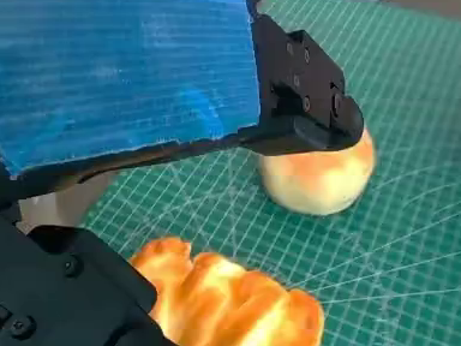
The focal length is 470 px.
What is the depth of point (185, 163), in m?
0.347
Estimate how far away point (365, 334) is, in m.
0.271
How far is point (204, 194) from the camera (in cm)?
33.1
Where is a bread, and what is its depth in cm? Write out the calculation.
Position in the image: (316, 183)
Endpoints: (268, 192), (374, 165)
Span in pixels = √((374 - 268)² + (192 - 165)²) = 109 px
Real span ≈ 7.1 cm
Distance = focal length · real span / span in pixels = 470 · 7.1 / 109 = 30.6 cm
